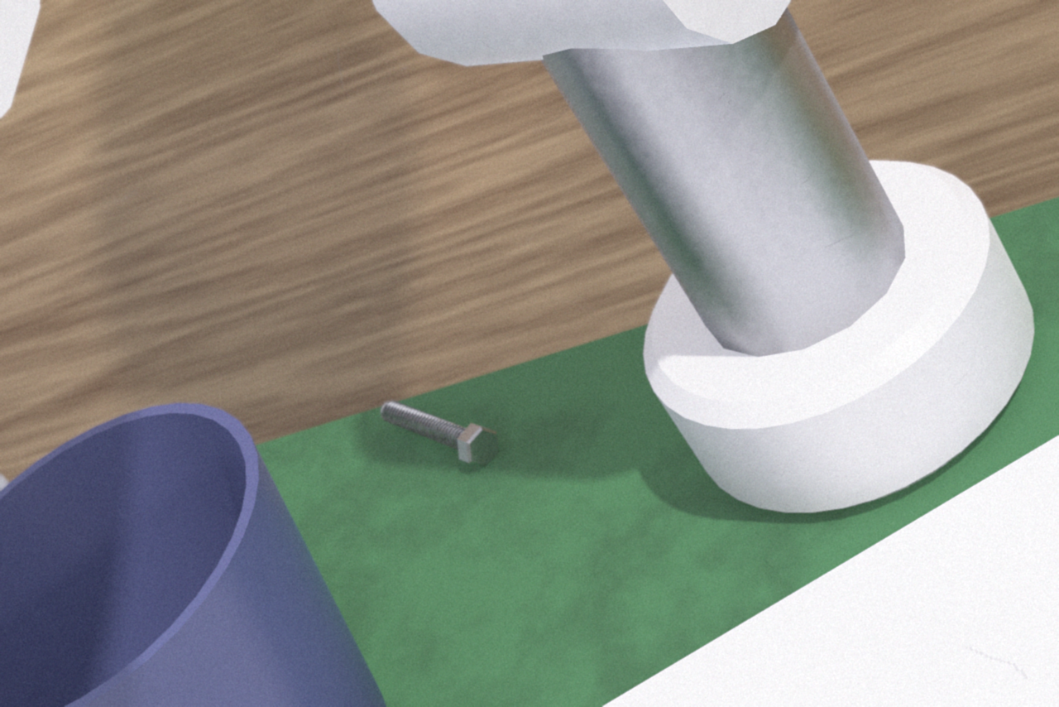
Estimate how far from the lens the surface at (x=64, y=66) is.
73.6 centimeters

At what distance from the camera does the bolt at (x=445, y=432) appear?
56.7 centimeters

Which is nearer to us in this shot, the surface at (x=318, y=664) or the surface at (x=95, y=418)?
The surface at (x=318, y=664)

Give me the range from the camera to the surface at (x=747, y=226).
45.6 centimeters

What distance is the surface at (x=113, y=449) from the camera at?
51.2 centimeters

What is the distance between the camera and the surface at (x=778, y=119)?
44.7 centimeters

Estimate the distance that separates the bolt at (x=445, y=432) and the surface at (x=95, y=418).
31.4 centimeters

